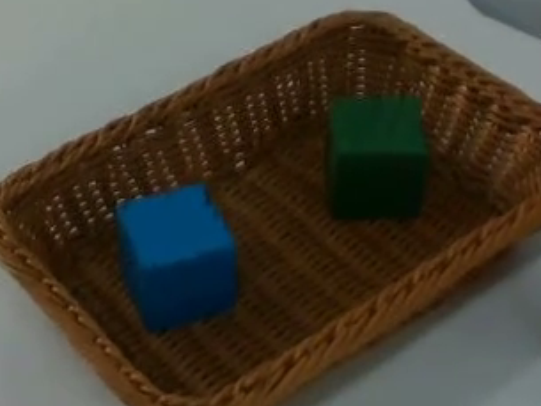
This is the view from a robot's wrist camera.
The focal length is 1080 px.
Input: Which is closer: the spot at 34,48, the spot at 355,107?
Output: the spot at 355,107
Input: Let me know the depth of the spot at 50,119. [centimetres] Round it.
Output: 70 cm
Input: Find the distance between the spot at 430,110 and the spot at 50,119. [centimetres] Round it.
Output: 24 cm
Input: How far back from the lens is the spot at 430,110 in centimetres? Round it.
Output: 66 cm
